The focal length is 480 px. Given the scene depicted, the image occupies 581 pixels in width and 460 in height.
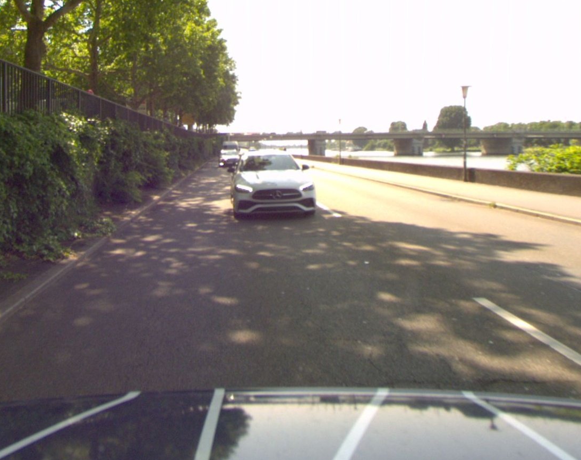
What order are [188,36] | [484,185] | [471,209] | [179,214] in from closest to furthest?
1. [179,214]
2. [471,209]
3. [484,185]
4. [188,36]

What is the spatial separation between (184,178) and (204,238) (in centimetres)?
1538

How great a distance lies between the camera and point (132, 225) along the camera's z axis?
10.1 metres

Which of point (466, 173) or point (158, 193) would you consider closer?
point (158, 193)

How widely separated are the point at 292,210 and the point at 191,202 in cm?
503

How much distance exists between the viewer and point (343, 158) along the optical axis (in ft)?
136

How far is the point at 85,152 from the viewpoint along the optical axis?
8954mm

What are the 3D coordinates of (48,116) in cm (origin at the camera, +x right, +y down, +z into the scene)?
(-484, -220, 878)

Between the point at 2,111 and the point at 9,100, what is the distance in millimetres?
426

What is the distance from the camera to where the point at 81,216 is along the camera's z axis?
915cm

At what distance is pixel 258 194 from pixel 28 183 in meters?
5.56

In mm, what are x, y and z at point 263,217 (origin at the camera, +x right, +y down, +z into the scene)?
(-720, -314, 11506)

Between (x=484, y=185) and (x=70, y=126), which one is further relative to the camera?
(x=484, y=185)

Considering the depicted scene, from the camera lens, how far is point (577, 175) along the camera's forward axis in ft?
53.1

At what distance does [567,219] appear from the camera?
1166 centimetres

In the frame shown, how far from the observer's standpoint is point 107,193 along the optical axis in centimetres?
1178

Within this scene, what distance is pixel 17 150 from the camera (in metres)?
6.02

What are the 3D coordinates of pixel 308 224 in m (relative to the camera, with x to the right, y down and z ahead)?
(0.28, -0.16, 10.46)

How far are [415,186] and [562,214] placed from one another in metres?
8.18

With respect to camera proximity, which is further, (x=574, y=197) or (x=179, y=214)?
(x=574, y=197)

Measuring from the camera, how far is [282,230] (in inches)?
389

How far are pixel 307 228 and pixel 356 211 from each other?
9.93ft

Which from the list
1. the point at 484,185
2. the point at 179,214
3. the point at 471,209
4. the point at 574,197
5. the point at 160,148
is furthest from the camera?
the point at 484,185
